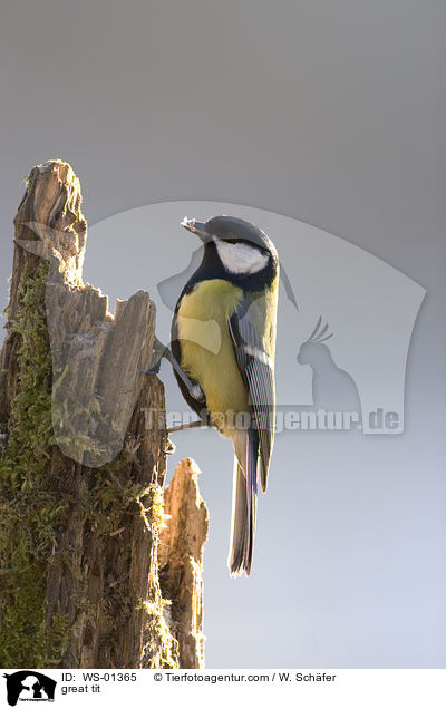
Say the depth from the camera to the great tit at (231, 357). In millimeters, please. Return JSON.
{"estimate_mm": 389}

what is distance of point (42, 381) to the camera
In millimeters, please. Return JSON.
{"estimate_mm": 353}

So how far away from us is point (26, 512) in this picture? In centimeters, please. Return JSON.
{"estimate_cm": 34.0}

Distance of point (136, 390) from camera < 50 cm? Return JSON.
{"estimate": true}

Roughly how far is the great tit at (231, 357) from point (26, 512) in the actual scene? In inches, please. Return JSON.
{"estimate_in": 3.8}

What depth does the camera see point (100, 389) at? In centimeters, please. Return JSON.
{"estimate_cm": 35.3}

